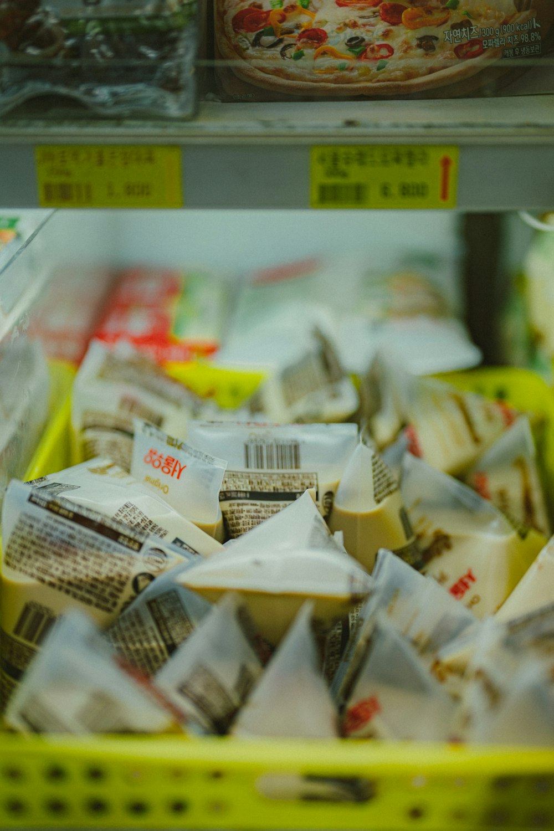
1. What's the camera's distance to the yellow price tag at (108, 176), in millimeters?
519 millimeters
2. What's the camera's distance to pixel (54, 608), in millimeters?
521 millimeters
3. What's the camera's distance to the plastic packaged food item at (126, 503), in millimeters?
557 millimeters
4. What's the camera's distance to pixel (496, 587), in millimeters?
596 millimeters
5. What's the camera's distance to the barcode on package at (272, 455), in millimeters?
608 millimeters
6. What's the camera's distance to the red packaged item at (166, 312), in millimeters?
1016 millimeters
